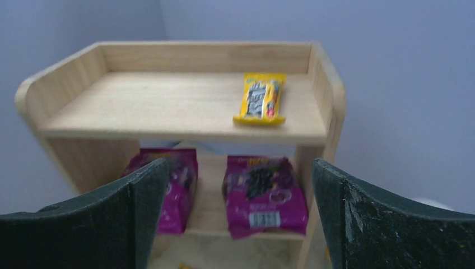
Is the packet @ 262,84 down or up from the magenta bag @ 264,198, going by the image?
up
Spatially speaking, is the gripper on the right-hand side of the magenta bag @ 264,198? Yes or no?
no
Assess: does a 4 centimeters forward motion of the gripper take the fingertips past the magenta bag @ 264,198? Yes or no?
no
Does the packet @ 262,84 lie to the right of the claw here? Yes or no?
yes
